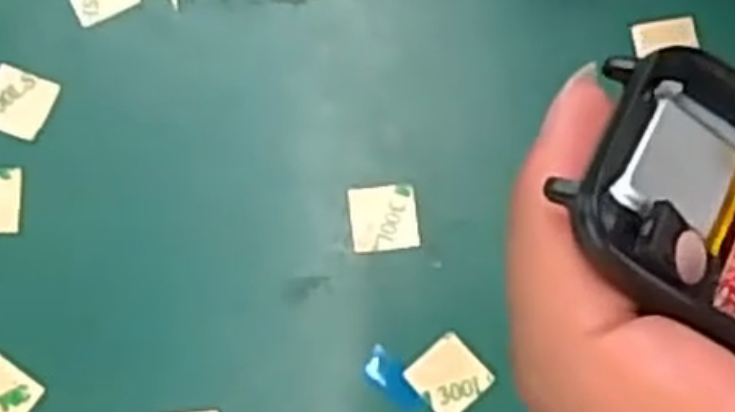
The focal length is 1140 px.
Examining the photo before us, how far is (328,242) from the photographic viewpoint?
0.269 meters

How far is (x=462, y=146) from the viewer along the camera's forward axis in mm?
272

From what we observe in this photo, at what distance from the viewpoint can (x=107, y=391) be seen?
264 mm

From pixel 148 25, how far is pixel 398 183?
0.240 feet

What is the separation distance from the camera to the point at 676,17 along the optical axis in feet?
0.906

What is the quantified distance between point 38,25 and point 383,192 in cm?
9.4

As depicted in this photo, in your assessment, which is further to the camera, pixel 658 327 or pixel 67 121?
pixel 67 121

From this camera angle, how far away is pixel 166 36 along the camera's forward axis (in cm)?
28.3

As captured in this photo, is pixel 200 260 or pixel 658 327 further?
pixel 200 260

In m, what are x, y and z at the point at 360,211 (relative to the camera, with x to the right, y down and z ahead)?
(-0.001, 0.001, 0.269)

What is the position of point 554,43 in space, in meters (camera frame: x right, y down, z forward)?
(0.046, -0.040, 0.276)

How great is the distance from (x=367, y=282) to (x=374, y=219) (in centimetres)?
1.5

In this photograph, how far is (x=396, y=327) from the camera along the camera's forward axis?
0.264 meters

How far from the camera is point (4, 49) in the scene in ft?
0.932

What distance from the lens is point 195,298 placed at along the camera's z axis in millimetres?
268

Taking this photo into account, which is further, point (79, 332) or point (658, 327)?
point (79, 332)

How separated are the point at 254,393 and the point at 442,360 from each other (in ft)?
0.143

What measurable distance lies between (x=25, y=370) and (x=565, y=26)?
150 millimetres

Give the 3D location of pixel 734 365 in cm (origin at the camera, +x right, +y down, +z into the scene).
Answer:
(4.6, 2.0, 14.0)

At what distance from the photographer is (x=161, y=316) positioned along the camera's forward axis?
26.7 centimetres

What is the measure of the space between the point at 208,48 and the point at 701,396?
6.95 inches
